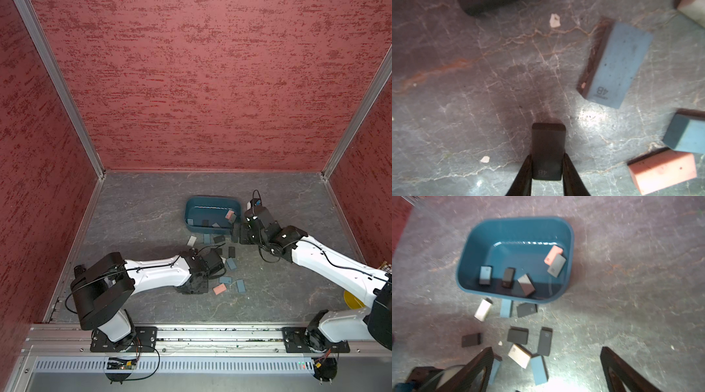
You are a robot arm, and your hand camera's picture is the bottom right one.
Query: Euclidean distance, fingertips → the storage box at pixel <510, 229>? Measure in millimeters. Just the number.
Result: 270
